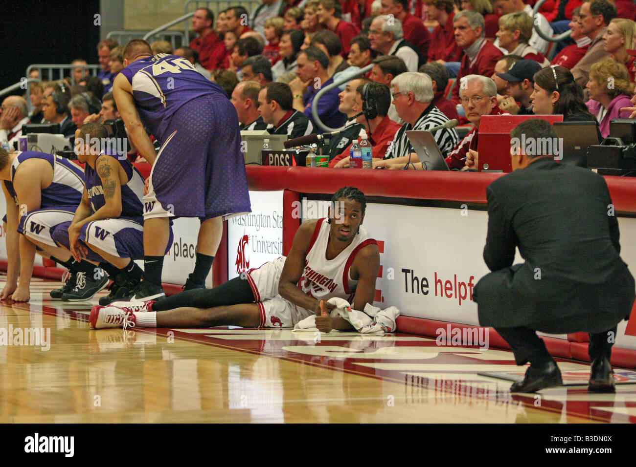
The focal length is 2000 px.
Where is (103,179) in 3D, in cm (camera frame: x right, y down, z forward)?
(-148, -37, 1384)

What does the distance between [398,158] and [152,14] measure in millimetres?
20438

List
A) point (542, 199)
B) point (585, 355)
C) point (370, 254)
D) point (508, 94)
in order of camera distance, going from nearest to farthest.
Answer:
point (542, 199), point (585, 355), point (370, 254), point (508, 94)

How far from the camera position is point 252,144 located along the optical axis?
15258 mm

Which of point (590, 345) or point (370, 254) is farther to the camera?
point (370, 254)

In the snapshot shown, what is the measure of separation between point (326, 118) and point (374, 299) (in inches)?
271

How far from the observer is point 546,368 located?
326 inches

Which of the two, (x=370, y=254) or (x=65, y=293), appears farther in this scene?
(x=65, y=293)

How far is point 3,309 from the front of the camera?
14016mm

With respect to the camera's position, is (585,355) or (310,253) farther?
(310,253)

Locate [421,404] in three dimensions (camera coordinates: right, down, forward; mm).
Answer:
(415, 684, 7980)

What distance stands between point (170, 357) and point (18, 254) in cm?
517

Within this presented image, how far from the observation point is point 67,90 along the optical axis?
2595 centimetres

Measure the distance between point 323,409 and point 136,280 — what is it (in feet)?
21.8

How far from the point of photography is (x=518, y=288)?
8195mm

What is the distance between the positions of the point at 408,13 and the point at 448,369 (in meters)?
11.9

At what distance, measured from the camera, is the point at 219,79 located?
20859 mm

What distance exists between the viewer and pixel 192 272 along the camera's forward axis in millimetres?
14492

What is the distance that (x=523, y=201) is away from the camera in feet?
27.0

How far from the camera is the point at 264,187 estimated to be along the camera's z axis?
46.4ft

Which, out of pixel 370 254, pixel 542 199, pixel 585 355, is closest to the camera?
pixel 542 199

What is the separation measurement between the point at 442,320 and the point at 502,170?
95 centimetres

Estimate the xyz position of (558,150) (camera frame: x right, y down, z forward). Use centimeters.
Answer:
(130, -45, 1080)
